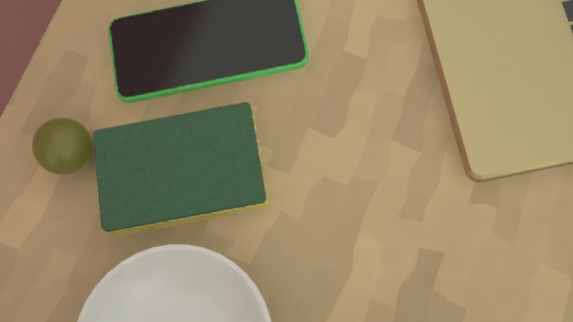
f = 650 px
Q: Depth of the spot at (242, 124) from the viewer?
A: 439 millimetres
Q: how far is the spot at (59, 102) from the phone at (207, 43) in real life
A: 117 millimetres
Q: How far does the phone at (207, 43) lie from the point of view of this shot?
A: 478 millimetres
